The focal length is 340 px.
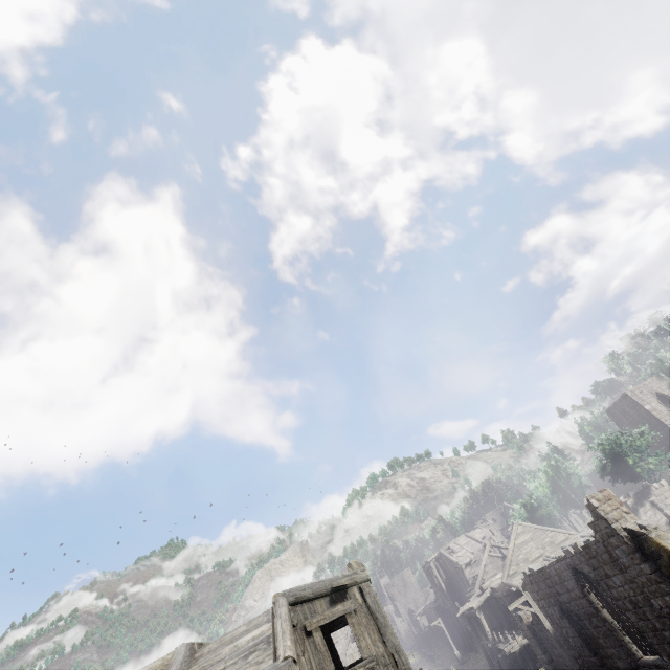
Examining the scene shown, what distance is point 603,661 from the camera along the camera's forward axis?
17531 mm

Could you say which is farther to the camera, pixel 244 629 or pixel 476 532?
pixel 476 532

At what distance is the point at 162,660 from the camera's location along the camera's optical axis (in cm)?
819

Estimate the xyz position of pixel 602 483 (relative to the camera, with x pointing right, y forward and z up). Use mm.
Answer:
(34632, 43375, -19180)

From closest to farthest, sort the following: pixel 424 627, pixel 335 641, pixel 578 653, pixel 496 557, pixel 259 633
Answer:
1. pixel 259 633
2. pixel 578 653
3. pixel 496 557
4. pixel 335 641
5. pixel 424 627

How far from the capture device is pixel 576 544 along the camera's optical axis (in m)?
16.6

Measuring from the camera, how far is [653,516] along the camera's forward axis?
2758cm

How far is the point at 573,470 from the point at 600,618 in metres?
30.6

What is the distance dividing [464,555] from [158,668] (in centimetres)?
4799

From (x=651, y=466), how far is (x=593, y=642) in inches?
794

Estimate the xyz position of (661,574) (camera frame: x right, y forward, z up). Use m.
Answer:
(12.71, 13.05, -9.32)

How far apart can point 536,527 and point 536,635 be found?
10564 millimetres

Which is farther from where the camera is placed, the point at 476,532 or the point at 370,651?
the point at 476,532

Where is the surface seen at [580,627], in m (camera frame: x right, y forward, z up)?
(13.45, 18.36, -16.04)

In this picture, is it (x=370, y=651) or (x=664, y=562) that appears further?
(x=664, y=562)

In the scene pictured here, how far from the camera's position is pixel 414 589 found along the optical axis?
7081cm

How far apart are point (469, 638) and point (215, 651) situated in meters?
50.7

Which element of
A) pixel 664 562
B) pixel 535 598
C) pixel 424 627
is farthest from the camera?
pixel 424 627

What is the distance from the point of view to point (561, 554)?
59.9ft

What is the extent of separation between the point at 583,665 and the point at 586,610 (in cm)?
462

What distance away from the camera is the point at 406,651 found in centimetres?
6334

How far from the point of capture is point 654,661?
14.8 meters

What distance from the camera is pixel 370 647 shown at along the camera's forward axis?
8.30m
